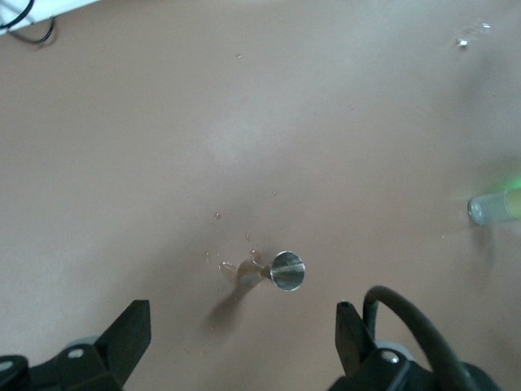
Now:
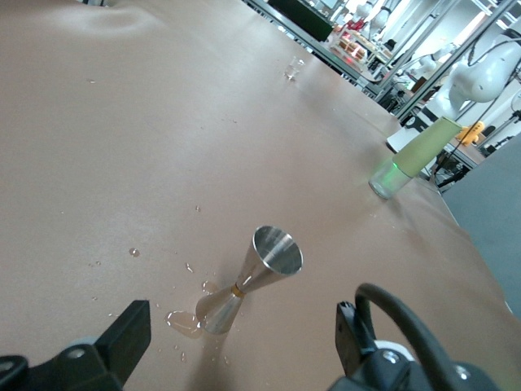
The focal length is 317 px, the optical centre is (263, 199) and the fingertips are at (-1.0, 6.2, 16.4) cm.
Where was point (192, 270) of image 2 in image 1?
[249, 239]
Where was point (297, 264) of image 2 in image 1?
[296, 286]
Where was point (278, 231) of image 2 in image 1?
[296, 257]
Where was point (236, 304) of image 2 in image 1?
[261, 278]
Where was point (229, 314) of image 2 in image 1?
[257, 280]
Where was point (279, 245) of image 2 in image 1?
[292, 268]
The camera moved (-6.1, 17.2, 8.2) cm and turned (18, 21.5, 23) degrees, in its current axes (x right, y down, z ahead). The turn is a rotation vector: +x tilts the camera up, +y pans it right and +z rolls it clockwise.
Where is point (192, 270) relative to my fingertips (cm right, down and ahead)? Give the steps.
Match in image 1: (249, 239)
Lens distortion: small
Without the rotation = (249, 239) rotated by (-18, -21.5, -23) degrees = (160, 385)
Parallax in y = 385 - 270 = 115 px
Pixels from centre = 385 - 199 = 186 px
Depth = (focal length * move down - pixels from centre * move ahead) / parallax = (317 * 17.2 - 186 * 8.2) / 115 = (5452.4 - 1525.2) / 115 = 3927.2 / 115 = 34.1 cm
Right of the camera = (x - centre x) * depth / focal length = (192 - 263) * 34.1 / 317 = -7.6 cm
Down from the camera = (y - centre y) * depth / focal length = (270 - 199) * 34.1 / 317 = 7.6 cm
From the fingertips = (right, down, depth) - fingertips = (-7.6, 7.6, 34.1) - (-1.0, 6.2, 16.4) = (-6.6, 1.4, 17.7) cm
Would the fingertips close on that exact spot? no
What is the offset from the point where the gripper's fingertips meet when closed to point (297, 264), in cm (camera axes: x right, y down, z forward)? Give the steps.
Match in image 1: (296, 286)
Lens distortion: small
Without the rotation = (296, 286) rotated by (-18, -21.5, -23) degrees = (233, 409)
Parallax in y = 409 - 264 = 145 px
Pixels from centre = 409 - 199 = 210 px
Depth = (focal length * move down - pixels from centre * move ahead) / parallax = (317 * 17.2 - 210 * 8.2) / 145 = (5452.4 - 1722) / 145 = 3730.4 / 145 = 25.7 cm
Right of the camera = (x - centre x) * depth / focal length = (297 - 263) * 25.7 / 317 = 2.8 cm
Down from the camera = (y - centre y) * depth / focal length = (264 - 199) * 25.7 / 317 = 5.3 cm
From the fingertips = (right, down, depth) - fingertips = (2.8, 5.3, 25.7) - (-1.0, 6.2, 16.4) = (3.8, -0.9, 9.3) cm
Would the fingertips close on that exact spot? no
